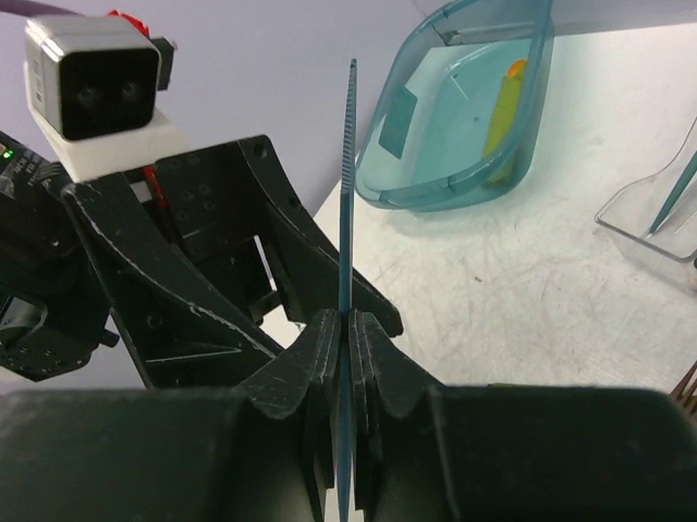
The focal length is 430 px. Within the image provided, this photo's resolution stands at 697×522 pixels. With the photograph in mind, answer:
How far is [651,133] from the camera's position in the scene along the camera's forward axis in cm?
42.4

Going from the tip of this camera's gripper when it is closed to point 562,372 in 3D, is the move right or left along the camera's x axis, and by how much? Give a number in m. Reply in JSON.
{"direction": "right", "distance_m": 0.193}

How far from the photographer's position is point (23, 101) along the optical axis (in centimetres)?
54.9

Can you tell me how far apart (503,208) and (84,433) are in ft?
1.718

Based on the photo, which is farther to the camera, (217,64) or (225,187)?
(217,64)

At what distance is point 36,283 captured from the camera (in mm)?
235

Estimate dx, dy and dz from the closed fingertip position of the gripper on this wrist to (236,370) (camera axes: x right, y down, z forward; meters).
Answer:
(-0.039, 0.024, 0.014)

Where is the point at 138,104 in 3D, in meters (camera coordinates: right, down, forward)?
(-0.092, -0.069, 0.188)

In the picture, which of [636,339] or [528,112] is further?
[528,112]

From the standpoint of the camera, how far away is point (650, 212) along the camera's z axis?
1.271 ft

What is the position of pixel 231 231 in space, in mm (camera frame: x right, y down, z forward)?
(-57, -14, 211)

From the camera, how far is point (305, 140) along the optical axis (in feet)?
2.546

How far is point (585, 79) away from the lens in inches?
20.23

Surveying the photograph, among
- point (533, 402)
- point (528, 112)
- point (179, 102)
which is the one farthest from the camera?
point (179, 102)

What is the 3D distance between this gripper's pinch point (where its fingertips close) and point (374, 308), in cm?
3.9

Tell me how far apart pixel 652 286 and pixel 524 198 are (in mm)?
172

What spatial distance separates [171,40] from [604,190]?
0.605 meters

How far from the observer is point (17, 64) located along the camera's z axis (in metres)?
0.535

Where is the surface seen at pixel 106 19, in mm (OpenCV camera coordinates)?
(-97, -98, 172)

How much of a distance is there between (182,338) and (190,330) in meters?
0.010

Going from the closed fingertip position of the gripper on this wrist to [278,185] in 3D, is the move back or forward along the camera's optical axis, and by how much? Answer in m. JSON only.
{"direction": "forward", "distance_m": 0.061}

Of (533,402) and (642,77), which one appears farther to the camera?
(642,77)

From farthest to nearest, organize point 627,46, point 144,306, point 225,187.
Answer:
point 627,46 → point 225,187 → point 144,306

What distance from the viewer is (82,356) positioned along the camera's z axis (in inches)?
10.91

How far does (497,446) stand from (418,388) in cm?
4.8

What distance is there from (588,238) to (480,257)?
115mm

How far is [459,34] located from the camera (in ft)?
2.293
